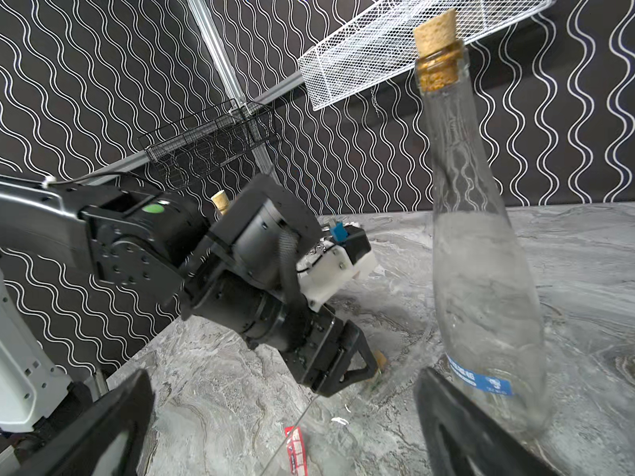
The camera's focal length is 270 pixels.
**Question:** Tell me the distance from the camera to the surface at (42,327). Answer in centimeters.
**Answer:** 52.7 centimeters

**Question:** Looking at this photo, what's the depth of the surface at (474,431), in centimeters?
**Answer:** 7.5 centimeters

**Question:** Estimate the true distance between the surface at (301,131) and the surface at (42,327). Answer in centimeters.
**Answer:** 81.3 centimeters

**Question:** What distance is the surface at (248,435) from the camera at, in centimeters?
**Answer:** 36.1 centimeters

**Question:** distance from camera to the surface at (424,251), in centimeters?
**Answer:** 56.2 centimeters

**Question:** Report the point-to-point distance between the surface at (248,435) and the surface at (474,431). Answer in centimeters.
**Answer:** 37.8 centimeters

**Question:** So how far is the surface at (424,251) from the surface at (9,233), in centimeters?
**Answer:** 59.1 centimeters

